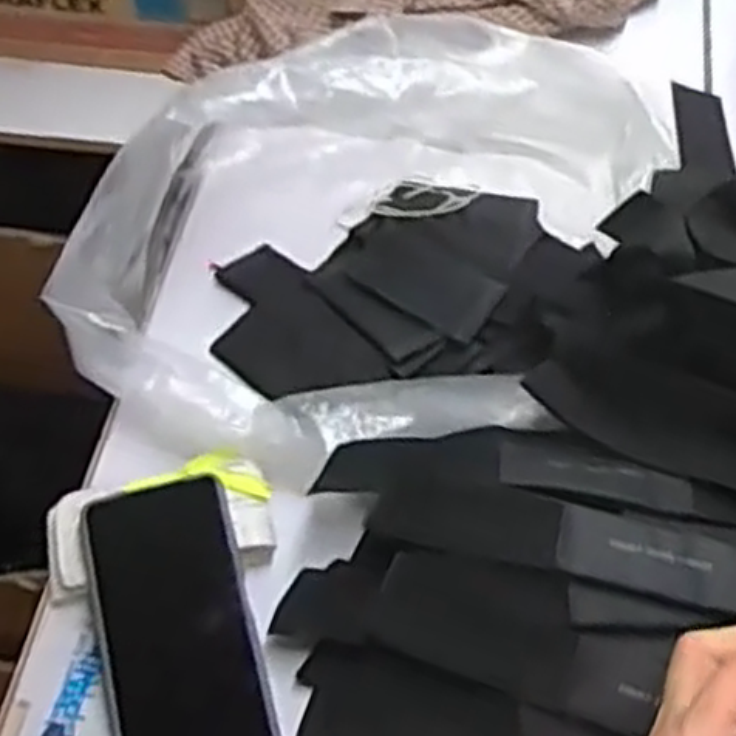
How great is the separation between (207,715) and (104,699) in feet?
0.192

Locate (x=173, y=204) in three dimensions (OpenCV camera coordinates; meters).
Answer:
(-0.142, -0.120, 0.819)

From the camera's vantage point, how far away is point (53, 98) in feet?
3.573

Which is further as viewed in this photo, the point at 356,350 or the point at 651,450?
the point at 356,350

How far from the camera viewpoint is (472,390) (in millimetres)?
656

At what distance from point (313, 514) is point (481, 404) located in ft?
0.386

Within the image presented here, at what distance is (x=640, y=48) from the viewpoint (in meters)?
0.939

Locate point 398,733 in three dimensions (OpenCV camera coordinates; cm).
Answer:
(1.5, 18.0, 54.8)

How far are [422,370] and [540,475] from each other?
0.471ft

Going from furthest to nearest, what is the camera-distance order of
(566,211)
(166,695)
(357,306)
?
(566,211), (357,306), (166,695)

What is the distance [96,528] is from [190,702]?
10.9cm

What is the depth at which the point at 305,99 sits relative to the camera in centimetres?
63.4

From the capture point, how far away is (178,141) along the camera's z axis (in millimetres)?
662

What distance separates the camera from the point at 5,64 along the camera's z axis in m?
1.061

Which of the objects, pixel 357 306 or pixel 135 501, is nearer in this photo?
pixel 135 501

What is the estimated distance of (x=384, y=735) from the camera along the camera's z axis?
550 millimetres

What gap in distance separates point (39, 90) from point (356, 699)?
2.457 feet

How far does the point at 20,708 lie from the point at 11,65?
0.686 metres

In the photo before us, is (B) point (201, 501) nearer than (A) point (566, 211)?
Yes

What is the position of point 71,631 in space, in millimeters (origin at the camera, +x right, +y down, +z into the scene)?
(-158, 141, 607)

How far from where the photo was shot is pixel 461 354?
704 mm

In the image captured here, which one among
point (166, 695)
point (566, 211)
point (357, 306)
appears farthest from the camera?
point (566, 211)

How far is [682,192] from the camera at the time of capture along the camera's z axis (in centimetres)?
68.9
